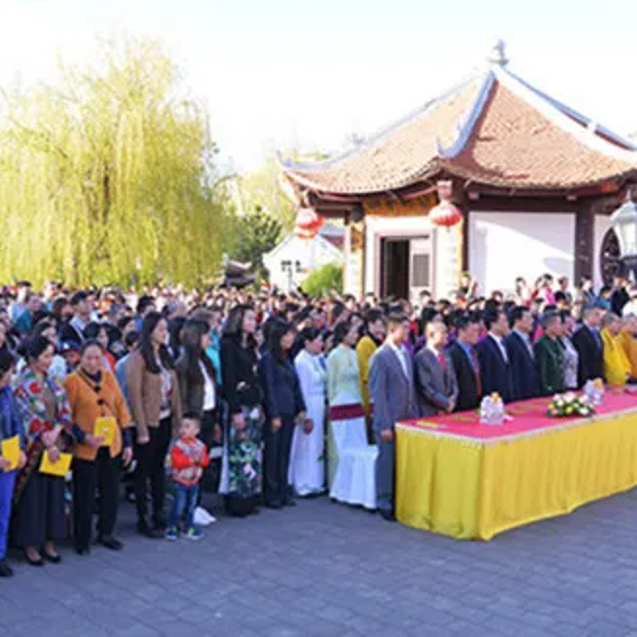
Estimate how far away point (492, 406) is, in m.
7.148
